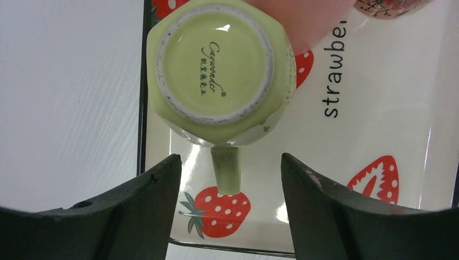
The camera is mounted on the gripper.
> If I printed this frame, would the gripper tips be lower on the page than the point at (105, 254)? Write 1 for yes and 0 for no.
0.
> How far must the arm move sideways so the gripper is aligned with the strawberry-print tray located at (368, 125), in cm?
About 11.8 cm right, I think.
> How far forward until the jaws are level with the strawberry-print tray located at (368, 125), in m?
Roughly 0.048 m.
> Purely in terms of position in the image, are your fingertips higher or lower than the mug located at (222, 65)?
In the image, the fingertips appear lower than the mug located at (222, 65).
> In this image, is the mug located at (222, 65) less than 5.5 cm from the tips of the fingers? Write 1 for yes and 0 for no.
0
